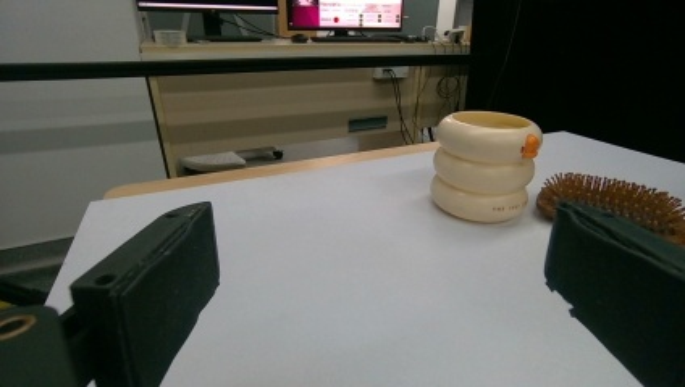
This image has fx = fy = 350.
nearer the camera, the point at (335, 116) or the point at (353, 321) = The point at (353, 321)
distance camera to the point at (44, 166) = 4.0 feet
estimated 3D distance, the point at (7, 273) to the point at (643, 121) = 7.7 feet
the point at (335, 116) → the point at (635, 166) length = 4.1 feet
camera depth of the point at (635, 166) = 1.7 feet
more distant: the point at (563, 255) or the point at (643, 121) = The point at (643, 121)
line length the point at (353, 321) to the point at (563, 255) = 0.6 feet
